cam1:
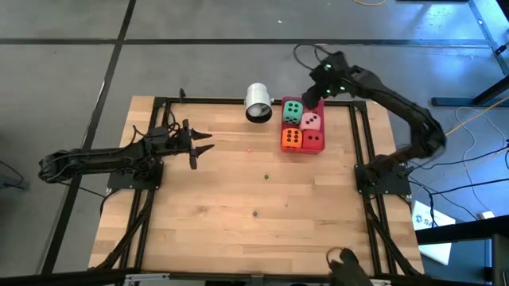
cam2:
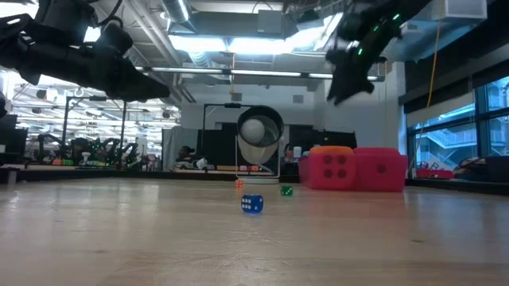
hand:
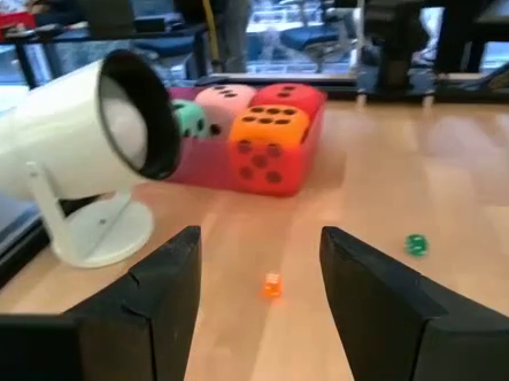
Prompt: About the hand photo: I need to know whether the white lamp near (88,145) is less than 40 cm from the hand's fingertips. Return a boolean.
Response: True

